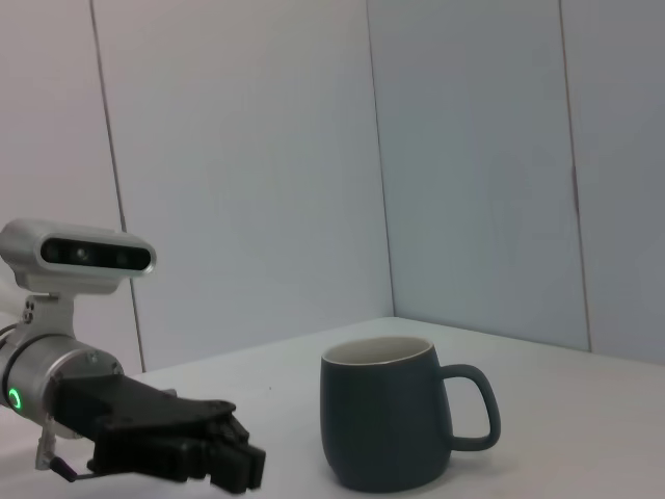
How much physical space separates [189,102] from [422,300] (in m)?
0.453

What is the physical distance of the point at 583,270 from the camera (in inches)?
27.79

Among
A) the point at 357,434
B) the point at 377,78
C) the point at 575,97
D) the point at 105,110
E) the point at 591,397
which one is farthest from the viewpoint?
the point at 377,78

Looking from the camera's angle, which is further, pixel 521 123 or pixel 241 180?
pixel 241 180

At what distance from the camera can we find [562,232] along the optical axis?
2.368 ft

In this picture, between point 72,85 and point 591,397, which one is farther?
point 72,85

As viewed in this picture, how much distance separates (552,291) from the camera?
749 millimetres

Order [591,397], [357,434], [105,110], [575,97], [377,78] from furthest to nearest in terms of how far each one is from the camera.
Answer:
[377,78] → [105,110] → [575,97] → [591,397] → [357,434]

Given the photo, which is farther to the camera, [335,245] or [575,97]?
[335,245]

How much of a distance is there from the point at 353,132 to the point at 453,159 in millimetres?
202

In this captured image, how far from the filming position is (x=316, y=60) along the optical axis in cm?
95.7

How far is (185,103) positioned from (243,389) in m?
0.399

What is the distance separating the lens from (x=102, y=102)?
0.808 meters

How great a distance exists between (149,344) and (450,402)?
45.4cm

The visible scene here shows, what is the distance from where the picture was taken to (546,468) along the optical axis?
0.437 m

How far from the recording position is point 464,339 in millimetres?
845

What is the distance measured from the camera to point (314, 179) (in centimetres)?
97.2

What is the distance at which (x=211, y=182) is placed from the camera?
2.915 ft

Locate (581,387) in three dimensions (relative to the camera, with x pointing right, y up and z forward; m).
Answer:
(0.228, -0.129, 0.599)

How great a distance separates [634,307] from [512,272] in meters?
0.168

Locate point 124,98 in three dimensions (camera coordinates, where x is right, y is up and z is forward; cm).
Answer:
(-27.9, 19.8, 82.1)

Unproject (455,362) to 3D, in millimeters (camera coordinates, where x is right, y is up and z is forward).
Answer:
(136, -130, 738)

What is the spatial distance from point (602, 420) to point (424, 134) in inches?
20.18
